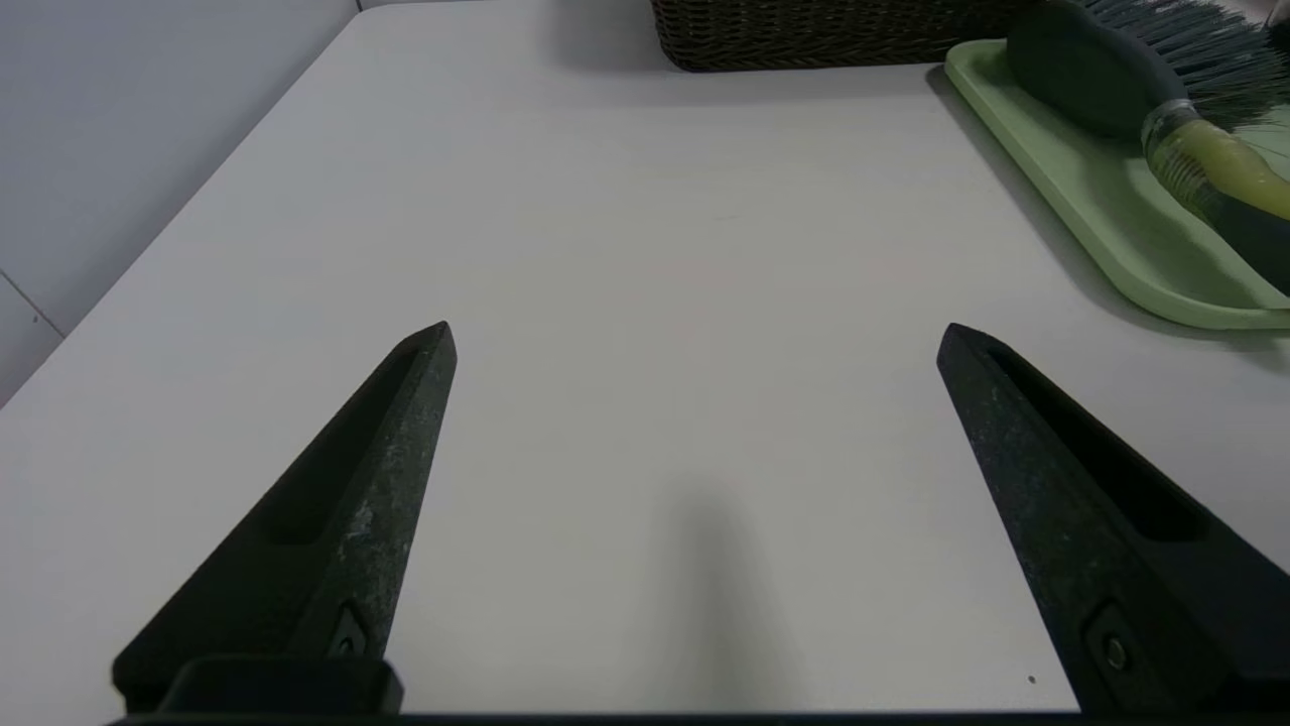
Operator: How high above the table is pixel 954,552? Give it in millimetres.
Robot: 0mm
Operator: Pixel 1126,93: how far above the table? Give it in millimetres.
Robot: 31mm
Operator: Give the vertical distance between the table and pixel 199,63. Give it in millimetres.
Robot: 42mm
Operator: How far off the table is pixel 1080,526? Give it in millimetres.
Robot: 103mm
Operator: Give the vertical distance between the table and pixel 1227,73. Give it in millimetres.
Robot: 39mm
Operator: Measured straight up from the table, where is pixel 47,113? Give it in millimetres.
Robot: 64mm
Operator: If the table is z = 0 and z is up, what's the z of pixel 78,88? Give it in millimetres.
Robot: 65mm
